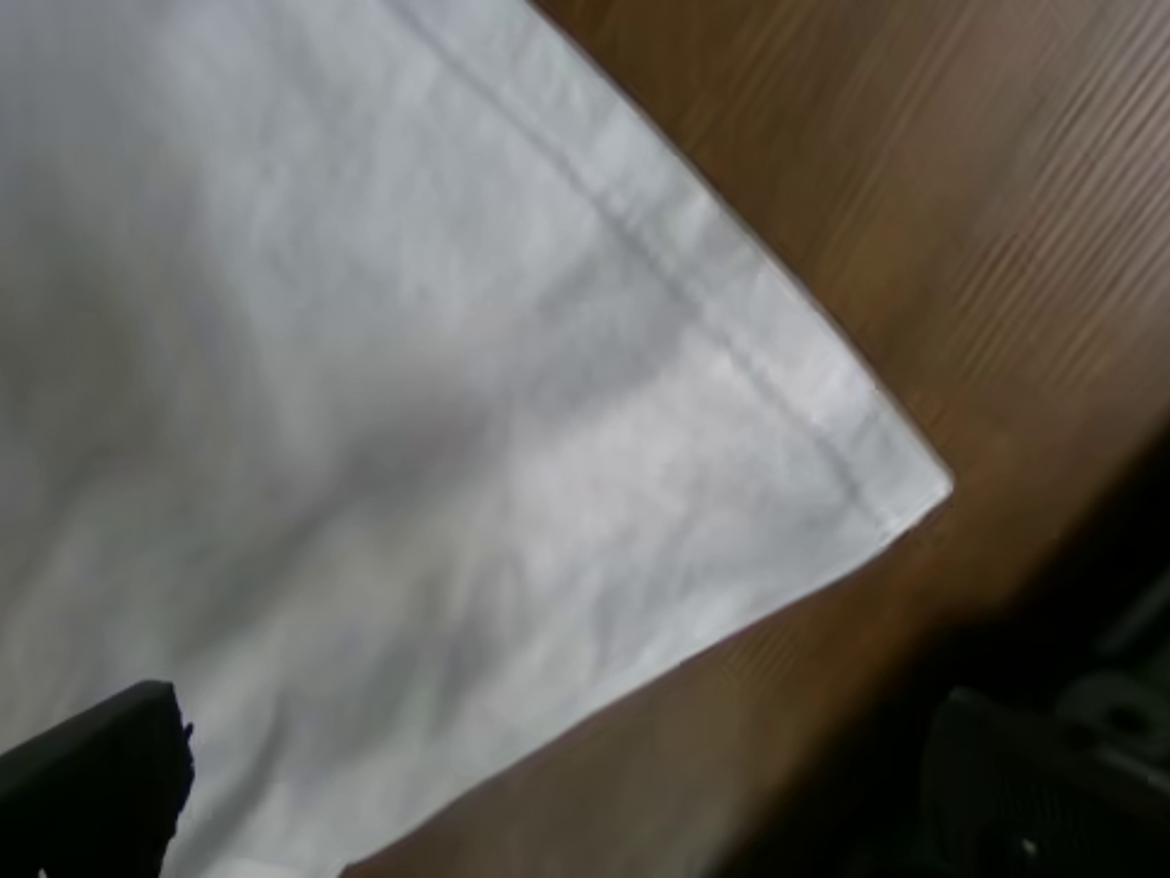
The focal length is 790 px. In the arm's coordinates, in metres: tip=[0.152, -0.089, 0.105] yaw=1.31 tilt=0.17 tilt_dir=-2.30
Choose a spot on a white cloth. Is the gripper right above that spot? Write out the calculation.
White cloth: at (327, 410)
Going straight down, the gripper lands at: (626, 419)
Gap right in the picture ≈ -0.081 m
Gap up in the picture ≈ -0.002 m
Picture right, in the arm's axes = (cos(yaw), sin(yaw)) = (cos(1.31), sin(1.31)) = (0.258, 0.966)
Picture up, in the arm's axes = (-sin(yaw), cos(yaw)) = (-0.966, 0.258)
Move = gap right × picture right + gap up × picture up = -0.081 × (0.258, 0.966) + (-0.002) × (-0.966, 0.258) = (-0.019, -0.079) m
Goal = tip + move = (0.152, -0.089) + (-0.019, -0.079) = (0.133, -0.168) m
Distance to move = √((-0.019)² + (-0.079)²) = 0.081 m
Lined up (within 0.02 m)? 0.081 ≥ 0.02, so no
